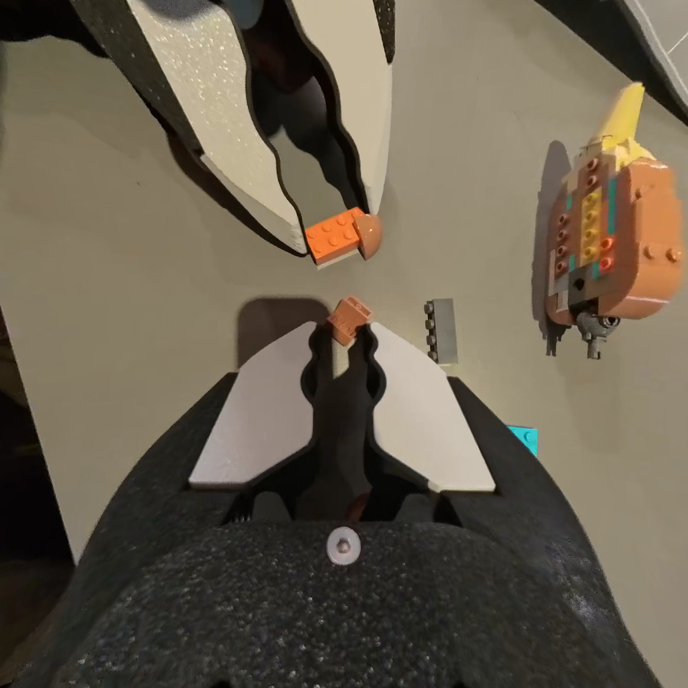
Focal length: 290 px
The distance between the lens and the spot at pixel (300, 73) is 5.4 inches.
The spot at pixel (292, 383) lies at roughly 3.6 inches from the camera.
The distance between the lens and the spot at pixel (363, 542) is 2.0 inches.
The estimated depth of the spot at pixel (668, 194) from the camera is 4.2 inches.
The spot at pixel (535, 280) has a depth from the camera of 6.0 inches.
